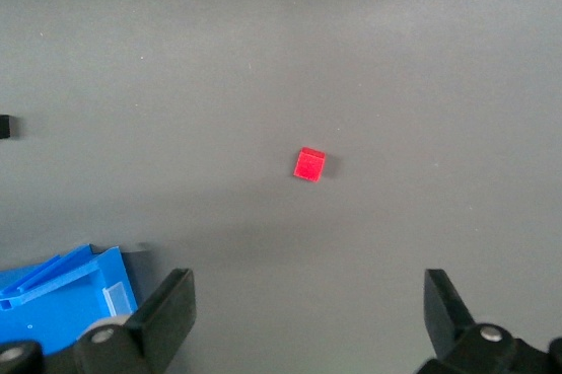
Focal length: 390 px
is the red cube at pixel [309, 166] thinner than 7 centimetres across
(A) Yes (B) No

(A)

